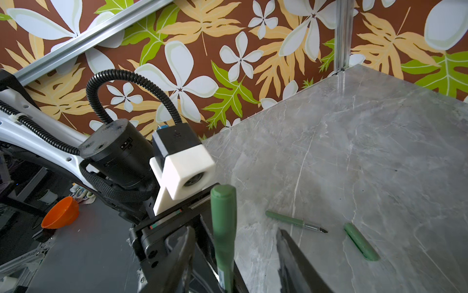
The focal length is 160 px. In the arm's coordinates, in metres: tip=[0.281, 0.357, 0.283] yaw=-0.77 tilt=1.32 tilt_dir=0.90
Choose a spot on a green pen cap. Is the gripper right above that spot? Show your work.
Green pen cap: pixel (223, 202)
Where the gripper would land: below the image
Gap right in the image ~ 0.008 m
Gap up in the image ~ 0.003 m
Image right, in the arm's axes = (cos(yaw), sin(yaw)) = (cos(-0.77), sin(-0.77)) = (0.718, -0.696)
Image up, in the arm's axes = (-sin(yaw), cos(yaw)) = (0.696, 0.718)
Move = gap right * image right + gap up * image up = 0.008 * (0.718, -0.696) + 0.003 * (0.696, 0.718) = (0.008, -0.003) m
Target = tip + move = (0.281, 0.357) + (0.008, -0.003) = (0.289, 0.354) m
Length of the move = sqrt(0.008**2 + (-0.003)**2) = 0.009 m
Lined up (within 0.02 m)? 0.009 < 0.02, so yes
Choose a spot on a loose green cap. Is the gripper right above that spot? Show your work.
Loose green cap: pixel (361, 240)
Where the gripper would land: below the image
Gap right in the image ~ 0.136 m
Gap up in the image ~ 0.067 m
Image right, in the arm's axes = (cos(yaw), sin(yaw)) = (cos(-0.77), sin(-0.77)) = (0.718, -0.696)
Image up, in the arm's axes = (-sin(yaw), cos(yaw)) = (0.696, 0.718)
Move = gap right * image right + gap up * image up = 0.136 * (0.718, -0.696) + 0.067 * (0.696, 0.718) = (0.144, -0.047) m
Target = tip + move = (0.281, 0.357) + (0.144, -0.047) = (0.425, 0.310) m
Length of the move = sqrt(0.144**2 + (-0.047)**2) = 0.151 m
Lined up (within 0.02 m)? 0.151 >= 0.02, so no
